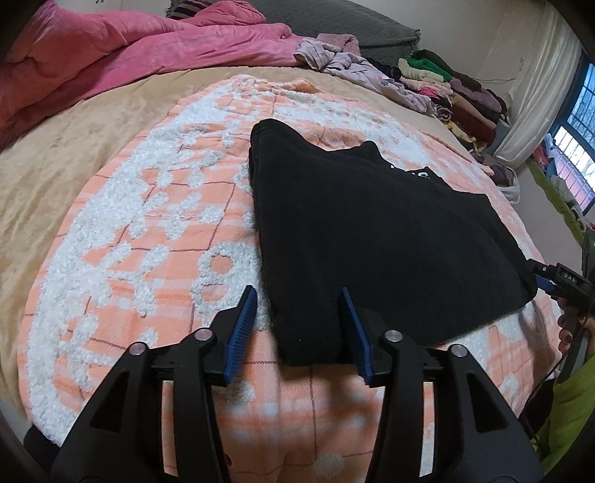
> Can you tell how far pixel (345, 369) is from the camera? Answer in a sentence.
I'd estimate 0.130 m.
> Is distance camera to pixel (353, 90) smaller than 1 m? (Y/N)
Y.
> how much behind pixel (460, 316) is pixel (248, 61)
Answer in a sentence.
Pixel (248, 61) is 0.422 m farther back.
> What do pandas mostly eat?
Bamboo.
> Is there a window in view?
Yes, on the right.
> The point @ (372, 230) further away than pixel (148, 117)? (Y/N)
N.
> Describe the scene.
A folded black cloth item lies on a round orange checked fabric with fluffy white patterns, spread over a bed. Black gripper jaws with blue pads are in front of it, and another gripper is held at the right. Pink bedding and a pile of clothes are behind, with a curtain and a window on the right.
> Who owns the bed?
The photo can't show that.
